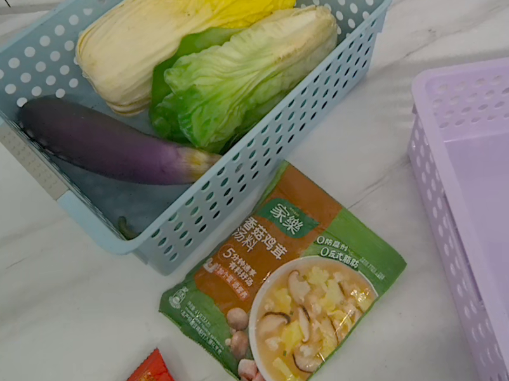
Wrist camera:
Width of the green snack packet at (289, 284) please. In inches, please. Answer in JSON.
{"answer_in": 5.6}
For this image, determine the depth of the green snack packet at (289, 284). In inches, please. Answer in JSON.
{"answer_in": 12.7}
